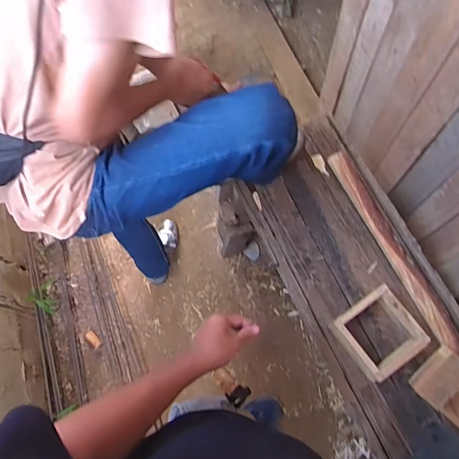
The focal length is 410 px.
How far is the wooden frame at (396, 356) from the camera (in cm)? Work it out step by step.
Endpoints: (355, 303), (404, 365)
Actual span ≈ 17.6 cm
Span in pixels = √((404 - 355)² + (365 - 303)²) = 79 px
Depth = focal length · actual span / span in pixels = 410 · 17.6 / 79 = 91.3 cm
